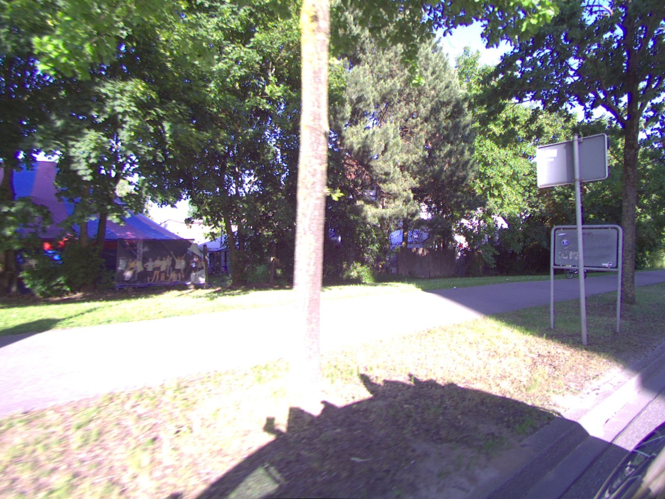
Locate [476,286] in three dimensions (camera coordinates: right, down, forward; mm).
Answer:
(4636, 1133, 13530)

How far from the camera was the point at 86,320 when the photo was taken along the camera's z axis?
6.40 meters

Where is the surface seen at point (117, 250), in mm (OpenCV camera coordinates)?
(-7483, 53, 14026)

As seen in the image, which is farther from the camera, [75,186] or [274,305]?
[75,186]

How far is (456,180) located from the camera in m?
20.7

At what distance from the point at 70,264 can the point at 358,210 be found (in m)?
10.1

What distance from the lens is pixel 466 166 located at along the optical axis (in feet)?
65.6

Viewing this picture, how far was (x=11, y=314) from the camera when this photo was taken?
6916 millimetres

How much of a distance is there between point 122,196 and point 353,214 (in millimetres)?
10727

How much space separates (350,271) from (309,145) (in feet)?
59.0

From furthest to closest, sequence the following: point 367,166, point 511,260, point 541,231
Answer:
point 511,260
point 541,231
point 367,166

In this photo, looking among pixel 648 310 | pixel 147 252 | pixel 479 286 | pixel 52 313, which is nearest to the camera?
pixel 52 313

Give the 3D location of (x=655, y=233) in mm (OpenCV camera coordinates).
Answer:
(25282, -1184, 33589)

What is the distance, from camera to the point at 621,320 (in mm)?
7691

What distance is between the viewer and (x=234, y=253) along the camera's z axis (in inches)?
641

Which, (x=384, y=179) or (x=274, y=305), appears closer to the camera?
(x=274, y=305)

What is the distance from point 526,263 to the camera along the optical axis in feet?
104

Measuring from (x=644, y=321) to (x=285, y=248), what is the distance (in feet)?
37.4

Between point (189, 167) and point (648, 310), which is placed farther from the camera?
point (189, 167)

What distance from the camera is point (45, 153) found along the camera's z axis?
7659mm

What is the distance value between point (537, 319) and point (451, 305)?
1789 millimetres

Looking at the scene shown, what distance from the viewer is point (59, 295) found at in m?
12.8

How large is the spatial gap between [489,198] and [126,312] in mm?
18692
